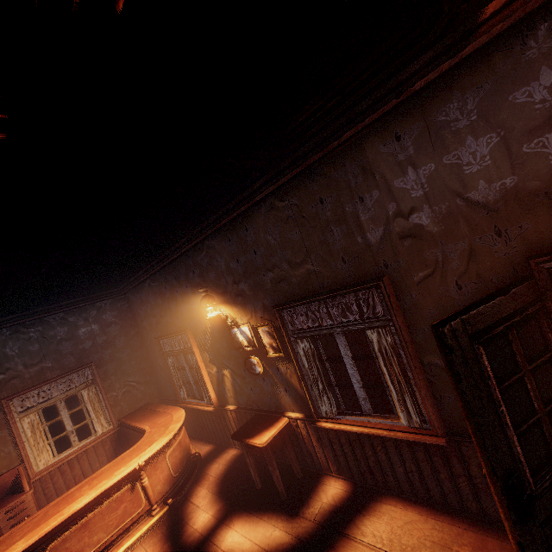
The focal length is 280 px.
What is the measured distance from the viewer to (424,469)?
285 cm

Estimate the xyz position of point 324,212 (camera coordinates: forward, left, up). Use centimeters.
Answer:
(292, -52, 67)

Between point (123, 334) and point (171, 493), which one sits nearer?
point (171, 493)

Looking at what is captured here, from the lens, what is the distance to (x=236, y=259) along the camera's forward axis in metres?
4.01

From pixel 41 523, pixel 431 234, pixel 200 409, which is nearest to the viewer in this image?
pixel 431 234

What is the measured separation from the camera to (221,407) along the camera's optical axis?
17.3 feet

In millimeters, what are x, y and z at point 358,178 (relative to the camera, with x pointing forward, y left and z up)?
(2605, -778, 924)

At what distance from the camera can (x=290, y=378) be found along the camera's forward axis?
3.88 m

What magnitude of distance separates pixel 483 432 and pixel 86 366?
23.8 feet

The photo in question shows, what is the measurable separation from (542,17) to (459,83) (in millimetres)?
467

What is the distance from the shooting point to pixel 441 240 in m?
2.29

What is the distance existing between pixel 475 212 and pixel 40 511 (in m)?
6.12

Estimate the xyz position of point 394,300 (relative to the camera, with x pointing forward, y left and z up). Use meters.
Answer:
(2.61, -1.12, -0.23)

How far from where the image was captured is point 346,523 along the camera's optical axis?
9.95ft

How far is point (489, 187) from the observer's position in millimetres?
2014

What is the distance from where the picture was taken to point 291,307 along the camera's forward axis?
11.3ft

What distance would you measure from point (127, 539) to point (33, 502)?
2343 millimetres

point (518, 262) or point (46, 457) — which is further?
point (46, 457)

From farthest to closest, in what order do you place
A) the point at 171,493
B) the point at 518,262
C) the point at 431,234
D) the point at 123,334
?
the point at 123,334 → the point at 171,493 → the point at 431,234 → the point at 518,262

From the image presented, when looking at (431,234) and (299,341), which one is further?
(299,341)

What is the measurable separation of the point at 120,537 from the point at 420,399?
14.4 feet

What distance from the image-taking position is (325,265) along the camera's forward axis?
3066 millimetres

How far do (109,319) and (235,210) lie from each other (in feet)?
16.9
